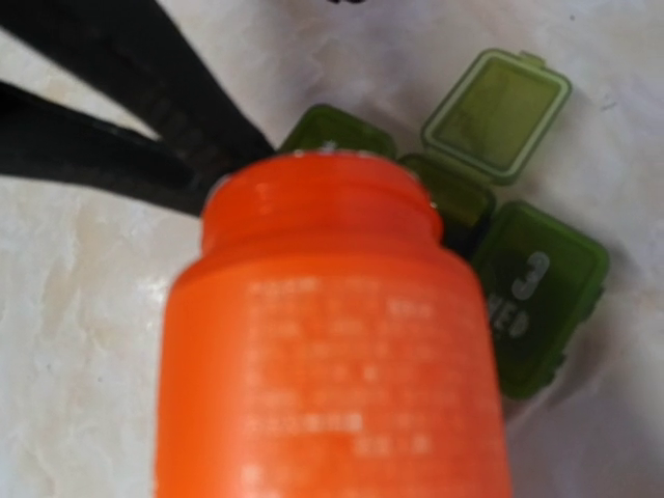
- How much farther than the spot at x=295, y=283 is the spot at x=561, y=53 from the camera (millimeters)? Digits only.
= 94
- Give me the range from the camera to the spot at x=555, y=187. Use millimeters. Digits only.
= 142
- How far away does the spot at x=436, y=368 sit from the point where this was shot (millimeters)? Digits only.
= 60
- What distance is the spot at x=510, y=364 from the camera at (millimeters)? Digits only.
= 108
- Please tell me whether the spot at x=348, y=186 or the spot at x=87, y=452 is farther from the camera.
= spot at x=87, y=452
